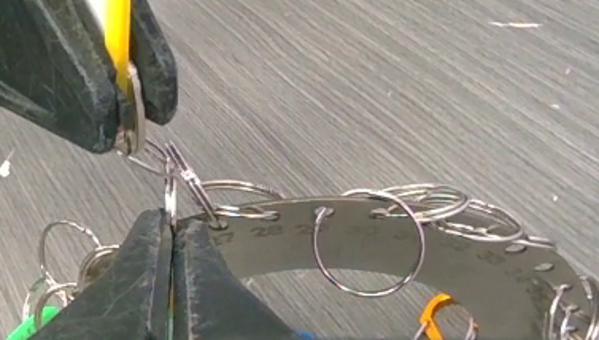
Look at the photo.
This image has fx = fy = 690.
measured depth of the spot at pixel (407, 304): 29 cm.
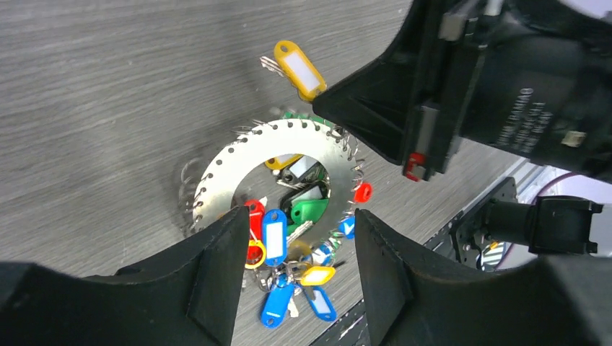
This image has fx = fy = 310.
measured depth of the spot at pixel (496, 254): 52 cm.
